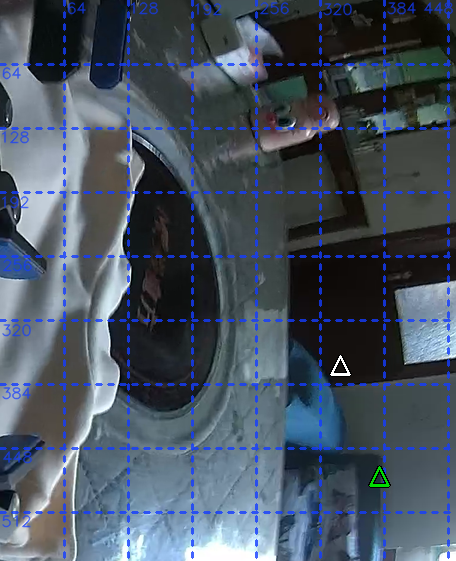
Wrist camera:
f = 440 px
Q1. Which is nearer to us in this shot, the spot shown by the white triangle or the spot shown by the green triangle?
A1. The spot shown by the green triangle

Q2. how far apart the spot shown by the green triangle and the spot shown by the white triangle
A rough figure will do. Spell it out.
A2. Seventy-one centimetres

